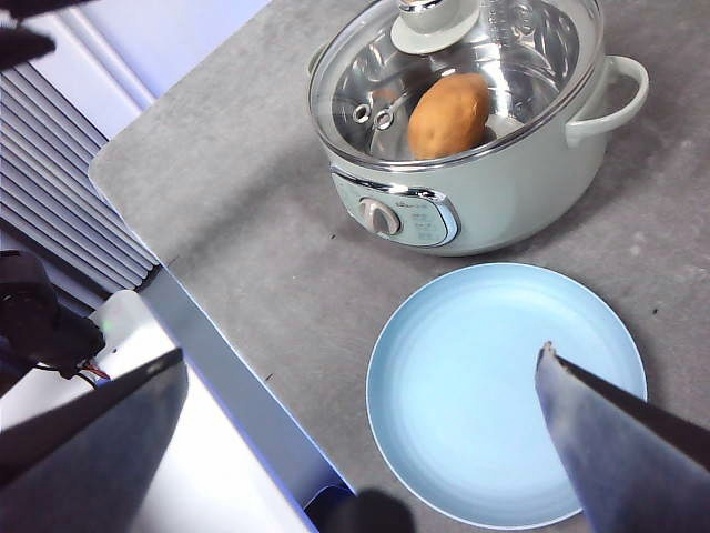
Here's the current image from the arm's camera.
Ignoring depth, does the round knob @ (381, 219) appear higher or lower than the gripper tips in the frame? Higher
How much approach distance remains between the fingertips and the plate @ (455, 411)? About 206 millimetres
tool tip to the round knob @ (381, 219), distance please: About 283 millimetres
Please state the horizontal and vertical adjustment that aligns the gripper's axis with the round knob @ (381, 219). Right: 15 millimetres, down: 41 millimetres
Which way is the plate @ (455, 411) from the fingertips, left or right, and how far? Right: 72 millimetres
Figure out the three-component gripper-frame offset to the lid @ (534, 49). Right: 155 millimetres, up: 90 millimetres, forward: 381 millimetres
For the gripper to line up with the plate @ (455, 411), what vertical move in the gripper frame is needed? Down: 175 millimetres
